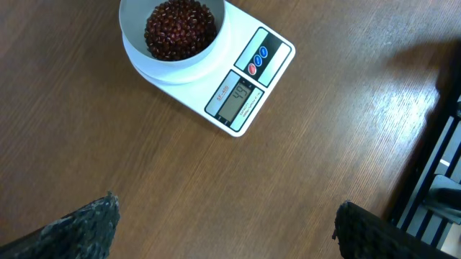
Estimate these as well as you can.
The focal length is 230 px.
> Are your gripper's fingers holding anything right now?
No, they're empty.
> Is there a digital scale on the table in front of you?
Yes, a white one.
> how far forward must the claw go to be level with the display near <235, 102>
Report lengths in mm.
228mm.
> how far left or right do the fingers have to go to be in line with the display near <235, 102>
Report lengths in mm.
Right: 7mm.
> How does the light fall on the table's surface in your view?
It leaves a bright, glossy reflection on the right side of the brown surface.
